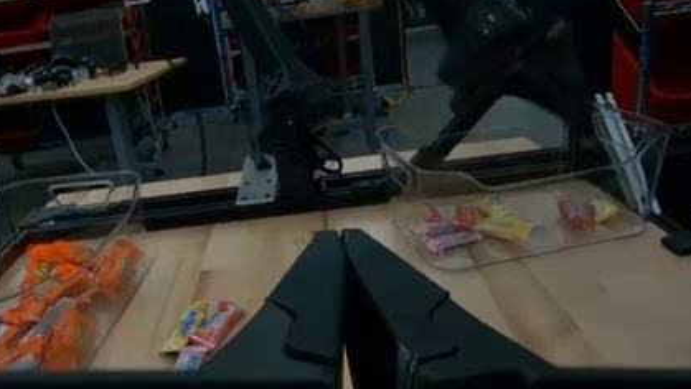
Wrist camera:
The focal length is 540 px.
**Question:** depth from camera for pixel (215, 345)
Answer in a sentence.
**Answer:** From where the picture was taken, pixel (215, 345) is about 445 mm away.

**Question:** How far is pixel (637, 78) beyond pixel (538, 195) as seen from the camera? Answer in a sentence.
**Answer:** Seen from the camera, pixel (637, 78) lies further off than pixel (538, 195) by about 848 mm.

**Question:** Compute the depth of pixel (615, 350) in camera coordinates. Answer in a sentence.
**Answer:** Pixel (615, 350) lies at roughly 418 mm from the camera.

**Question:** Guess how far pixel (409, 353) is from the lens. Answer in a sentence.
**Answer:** The distance from the camera to pixel (409, 353) comes out to 64 mm.

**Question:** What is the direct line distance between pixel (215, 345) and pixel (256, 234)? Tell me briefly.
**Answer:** Straight-line distance, pixel (215, 345) to pixel (256, 234): 207 mm.

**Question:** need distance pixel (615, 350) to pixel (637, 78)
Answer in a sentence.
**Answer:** The distance from pixel (615, 350) to pixel (637, 78) is 1306 mm.

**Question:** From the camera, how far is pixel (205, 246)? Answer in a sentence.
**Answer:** From the lens, pixel (205, 246) is about 618 mm away.

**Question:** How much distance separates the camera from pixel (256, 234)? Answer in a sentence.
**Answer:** Pixel (256, 234) has a depth from the camera of 636 mm.

